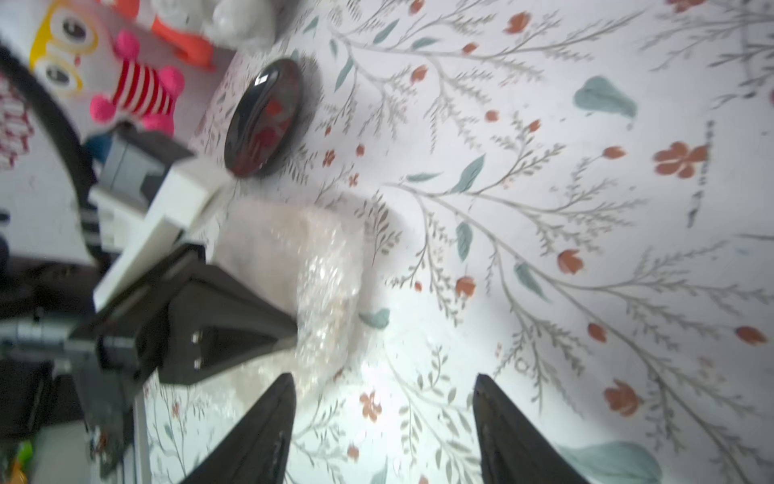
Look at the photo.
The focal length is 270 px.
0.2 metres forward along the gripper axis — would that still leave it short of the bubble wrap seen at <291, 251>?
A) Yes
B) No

B) No

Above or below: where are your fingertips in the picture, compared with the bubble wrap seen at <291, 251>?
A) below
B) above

A) below

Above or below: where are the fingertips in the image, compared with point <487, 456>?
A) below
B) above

B) above

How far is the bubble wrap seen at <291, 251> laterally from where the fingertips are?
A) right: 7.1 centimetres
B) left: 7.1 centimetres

B) left: 7.1 centimetres

